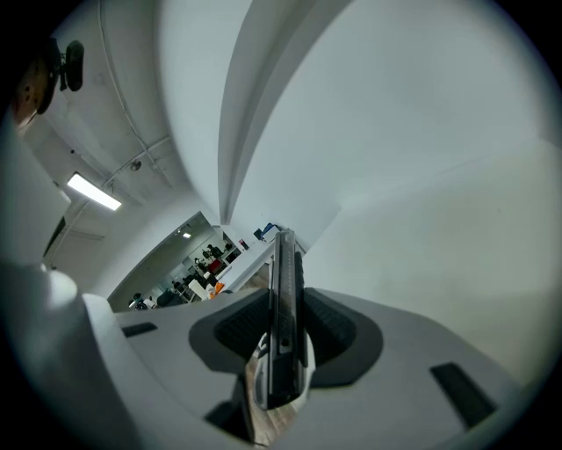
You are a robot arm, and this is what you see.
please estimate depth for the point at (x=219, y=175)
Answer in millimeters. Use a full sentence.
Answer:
The distance from the camera to the point at (x=219, y=175) is 1031 mm.
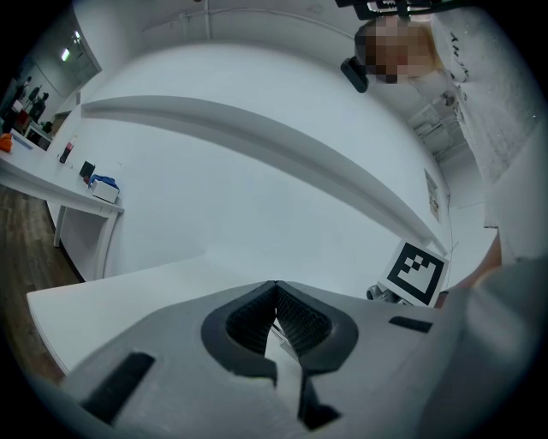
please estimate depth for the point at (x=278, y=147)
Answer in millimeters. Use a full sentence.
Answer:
The distance from the camera to the point at (x=278, y=147) is 704 mm.
